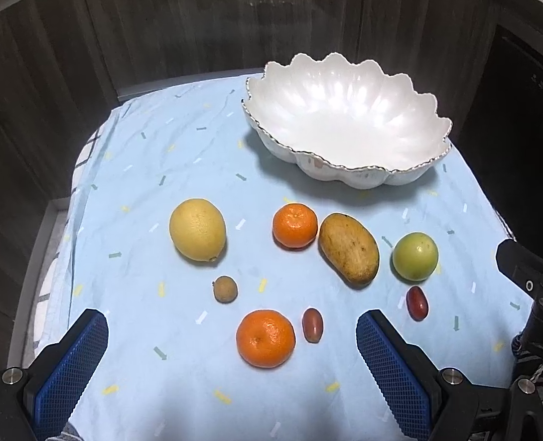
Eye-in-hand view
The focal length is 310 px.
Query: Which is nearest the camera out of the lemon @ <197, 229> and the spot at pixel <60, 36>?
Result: the lemon @ <197, 229>
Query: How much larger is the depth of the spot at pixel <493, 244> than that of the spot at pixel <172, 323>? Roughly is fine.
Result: 5cm
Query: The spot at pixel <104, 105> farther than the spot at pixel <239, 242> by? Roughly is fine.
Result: 32cm
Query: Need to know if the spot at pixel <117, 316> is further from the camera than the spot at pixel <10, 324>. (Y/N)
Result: N
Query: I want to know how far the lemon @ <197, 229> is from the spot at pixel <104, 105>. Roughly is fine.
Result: 58cm
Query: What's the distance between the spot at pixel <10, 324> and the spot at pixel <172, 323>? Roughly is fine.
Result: 71cm
